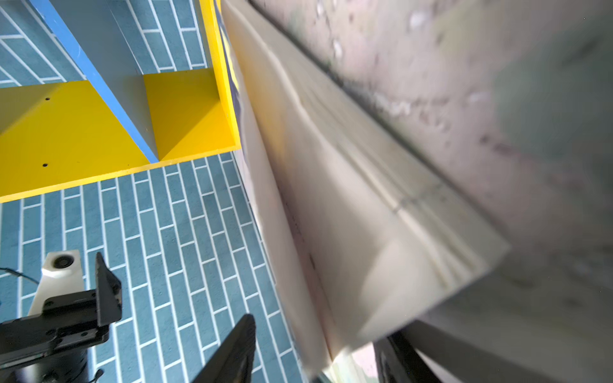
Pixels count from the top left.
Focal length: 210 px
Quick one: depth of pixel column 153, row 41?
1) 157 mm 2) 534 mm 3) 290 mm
2) 534 mm
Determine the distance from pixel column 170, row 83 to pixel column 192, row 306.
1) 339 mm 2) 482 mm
2) 482 mm
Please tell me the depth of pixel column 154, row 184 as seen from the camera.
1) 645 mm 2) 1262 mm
1) 645 mm
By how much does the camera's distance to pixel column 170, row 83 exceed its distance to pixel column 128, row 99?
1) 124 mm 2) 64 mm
1) 124 mm
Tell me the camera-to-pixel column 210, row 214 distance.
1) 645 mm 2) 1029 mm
1) 645 mm
